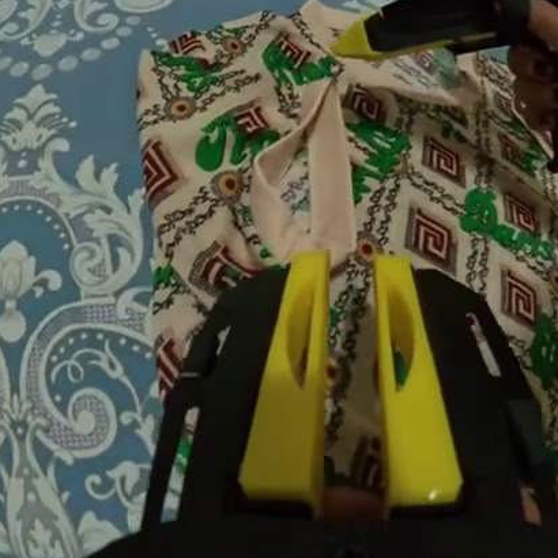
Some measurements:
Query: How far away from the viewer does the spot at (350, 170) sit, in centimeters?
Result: 28.1
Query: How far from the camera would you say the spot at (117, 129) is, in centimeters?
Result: 27.1
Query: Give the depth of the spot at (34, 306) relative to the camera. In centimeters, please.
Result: 21.0
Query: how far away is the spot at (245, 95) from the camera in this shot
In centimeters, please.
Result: 29.3
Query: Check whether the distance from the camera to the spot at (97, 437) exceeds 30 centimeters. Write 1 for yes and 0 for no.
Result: 0
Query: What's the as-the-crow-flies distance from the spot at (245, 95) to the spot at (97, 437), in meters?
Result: 0.264
